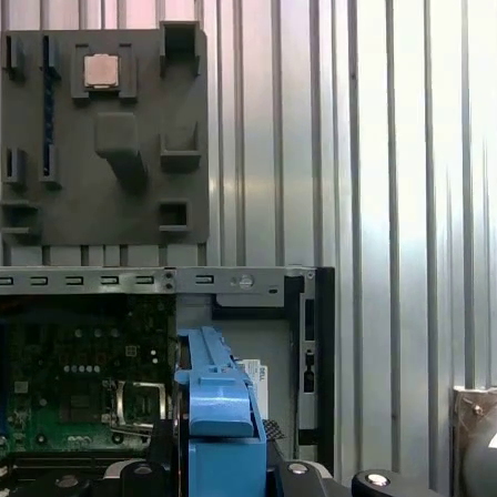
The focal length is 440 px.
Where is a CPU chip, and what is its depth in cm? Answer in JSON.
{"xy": [102, 69], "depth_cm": 43.0}
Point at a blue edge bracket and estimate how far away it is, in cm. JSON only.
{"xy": [213, 427], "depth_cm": 12.1}
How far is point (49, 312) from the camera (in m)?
0.287
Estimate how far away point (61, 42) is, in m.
0.440
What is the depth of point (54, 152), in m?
0.422
